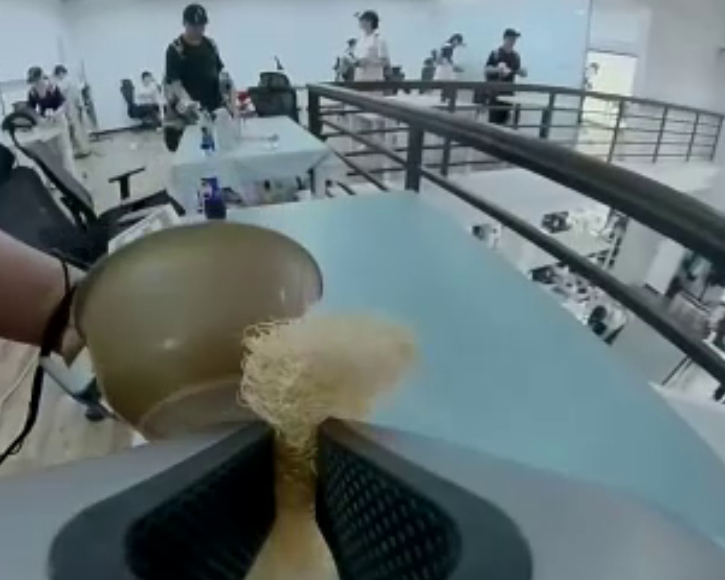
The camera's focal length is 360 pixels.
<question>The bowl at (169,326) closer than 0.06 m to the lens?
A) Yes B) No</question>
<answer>B)</answer>
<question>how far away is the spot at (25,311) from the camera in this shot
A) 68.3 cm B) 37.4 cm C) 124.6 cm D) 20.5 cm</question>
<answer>D)</answer>
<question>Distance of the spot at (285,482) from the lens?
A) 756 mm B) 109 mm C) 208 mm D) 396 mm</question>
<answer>B)</answer>
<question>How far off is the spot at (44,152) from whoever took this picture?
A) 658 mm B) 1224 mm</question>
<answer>B)</answer>
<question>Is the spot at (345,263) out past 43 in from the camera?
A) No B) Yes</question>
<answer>A)</answer>
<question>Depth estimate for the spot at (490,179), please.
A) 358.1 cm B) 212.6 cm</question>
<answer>A)</answer>
